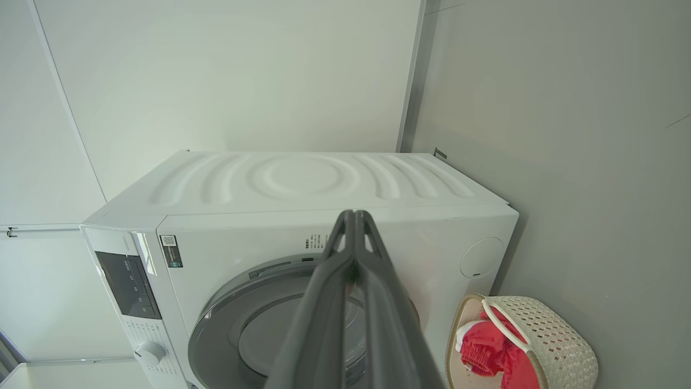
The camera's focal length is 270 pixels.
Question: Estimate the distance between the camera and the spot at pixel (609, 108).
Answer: 332 mm

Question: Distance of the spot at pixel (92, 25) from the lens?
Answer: 570 mm

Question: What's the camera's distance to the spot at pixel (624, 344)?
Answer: 320 mm

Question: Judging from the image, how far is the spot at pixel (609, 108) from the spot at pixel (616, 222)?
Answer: 149 mm

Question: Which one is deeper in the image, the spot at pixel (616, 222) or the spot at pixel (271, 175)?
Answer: the spot at pixel (271, 175)

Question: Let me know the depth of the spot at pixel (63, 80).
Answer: 604 mm

